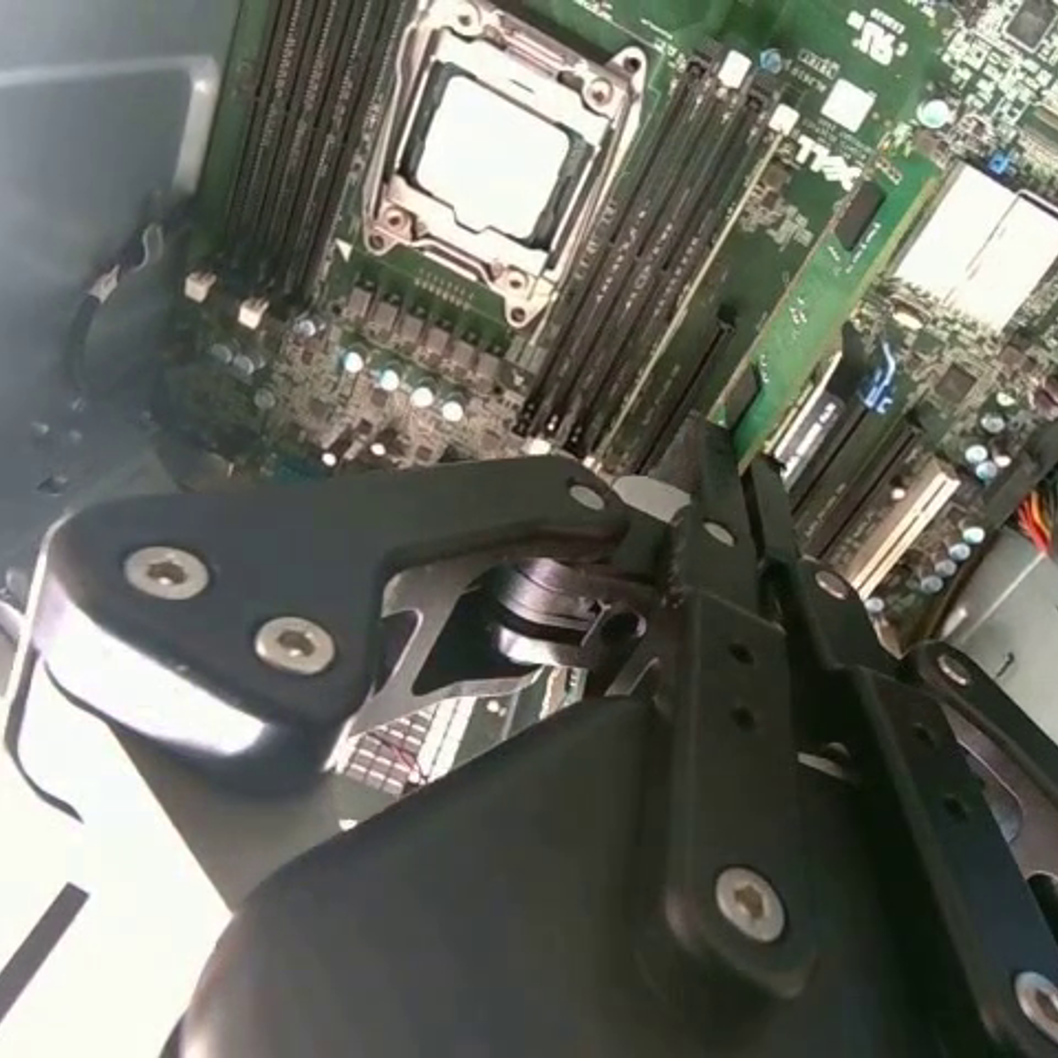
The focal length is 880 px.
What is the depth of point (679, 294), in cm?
31.2
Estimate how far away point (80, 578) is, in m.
0.070
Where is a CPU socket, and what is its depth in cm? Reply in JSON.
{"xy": [505, 131], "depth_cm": 28.4}
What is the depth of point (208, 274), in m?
0.310
